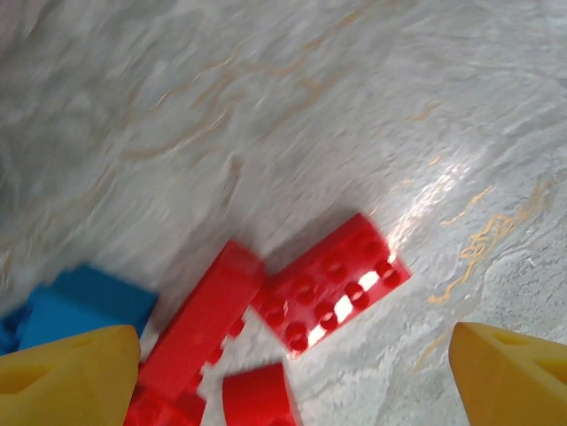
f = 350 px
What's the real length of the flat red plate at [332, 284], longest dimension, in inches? 2.4 inches
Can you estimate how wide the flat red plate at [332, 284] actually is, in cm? 3.4 centimetres
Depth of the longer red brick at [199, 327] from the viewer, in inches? 5.4 inches
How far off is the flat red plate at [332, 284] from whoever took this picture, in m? 0.147 metres
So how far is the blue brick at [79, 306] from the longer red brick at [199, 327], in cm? 4.8 centimetres
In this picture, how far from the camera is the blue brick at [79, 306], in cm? 13.5 centimetres
